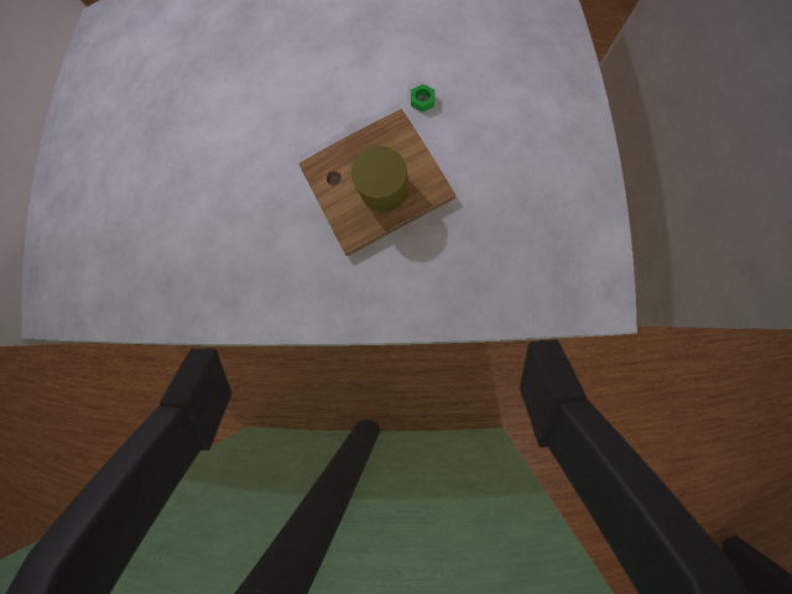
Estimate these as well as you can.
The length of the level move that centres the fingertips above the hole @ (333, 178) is 18 cm.
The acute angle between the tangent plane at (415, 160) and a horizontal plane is 0 deg.
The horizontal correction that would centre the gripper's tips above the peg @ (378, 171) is 15 cm.
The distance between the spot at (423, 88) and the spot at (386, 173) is 13 cm.
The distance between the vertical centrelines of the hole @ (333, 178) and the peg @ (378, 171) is 5 cm.
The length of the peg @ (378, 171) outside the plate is 5 cm.
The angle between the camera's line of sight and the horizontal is 85 deg.
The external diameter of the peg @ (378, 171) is 5 cm.
